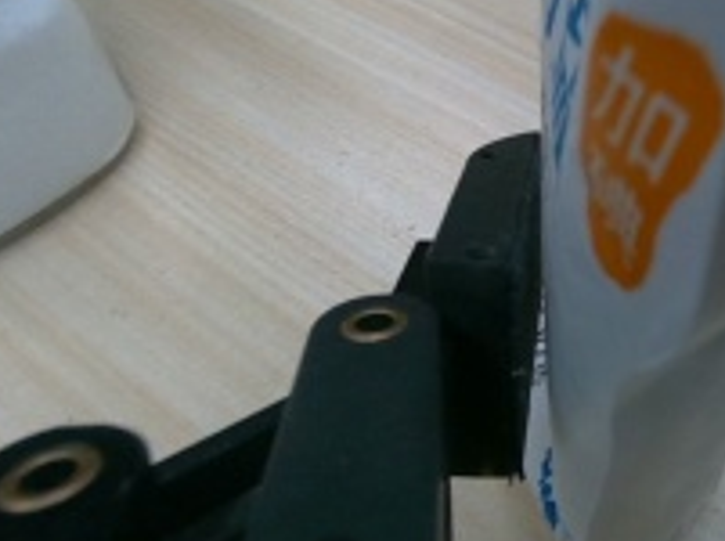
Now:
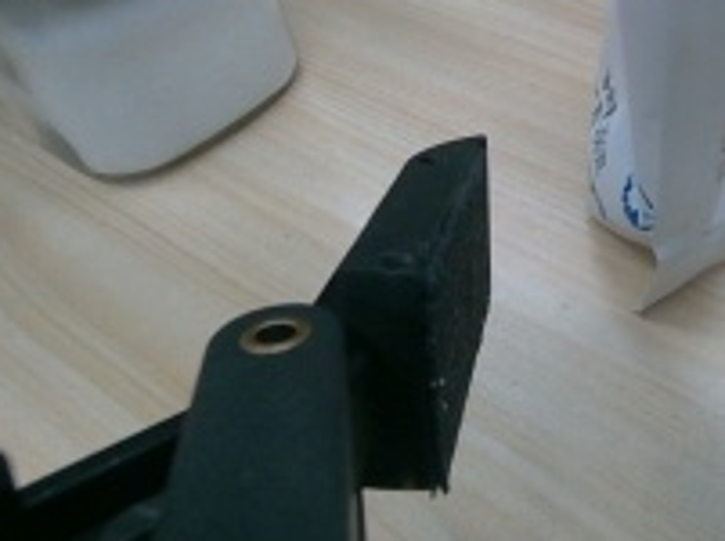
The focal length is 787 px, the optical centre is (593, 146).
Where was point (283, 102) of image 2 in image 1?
[106, 185]
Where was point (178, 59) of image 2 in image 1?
out of view
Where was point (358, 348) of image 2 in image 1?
on the gripper
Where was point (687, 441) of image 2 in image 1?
out of view
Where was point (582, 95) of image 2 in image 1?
hidden
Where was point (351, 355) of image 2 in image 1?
on the gripper
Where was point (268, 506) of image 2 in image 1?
on the gripper
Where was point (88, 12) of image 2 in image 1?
out of view
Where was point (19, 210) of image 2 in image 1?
out of view
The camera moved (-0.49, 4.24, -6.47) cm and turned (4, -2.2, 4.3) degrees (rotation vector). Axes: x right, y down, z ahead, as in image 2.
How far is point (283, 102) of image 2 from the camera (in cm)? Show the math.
Same point in image 1: (106, 185)
Lens distortion: small
Corrected for the turn = (106, 185) rotated by (-4, 2.2, -4.3) degrees = (150, 274)
Disparity in y = 274 - 102 = 172 px
Pixels from centre = 274 - 146 = 128 px
Depth = (focal length * move down - pixels from centre * move ahead) / disparity = (787 * 4.24 - 128 * (-6.47)) / 172 = (3336.88 - (-828.16)) / 172 = 4165.04 / 172 = 24.2 cm
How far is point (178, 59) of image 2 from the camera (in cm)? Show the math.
Same point in image 1: out of view, so can't triangulate
Estimated depth ≈ 20.7 cm
